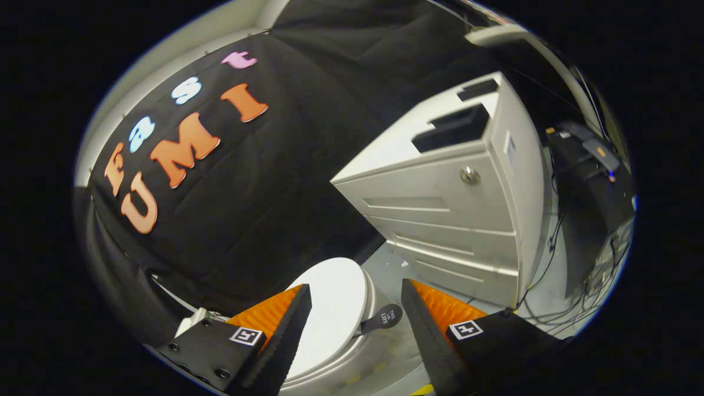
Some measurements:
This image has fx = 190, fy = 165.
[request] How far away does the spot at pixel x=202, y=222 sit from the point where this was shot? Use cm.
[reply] 84.9 centimeters
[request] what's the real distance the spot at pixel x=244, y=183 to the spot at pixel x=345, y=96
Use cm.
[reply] 92.0 centimeters
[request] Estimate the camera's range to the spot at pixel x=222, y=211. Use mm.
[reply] 911 millimeters
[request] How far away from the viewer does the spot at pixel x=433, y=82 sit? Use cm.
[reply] 99.8 centimeters
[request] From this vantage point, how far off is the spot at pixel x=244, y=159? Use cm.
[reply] 94.3 centimeters
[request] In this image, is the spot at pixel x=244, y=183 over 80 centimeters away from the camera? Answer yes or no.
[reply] yes
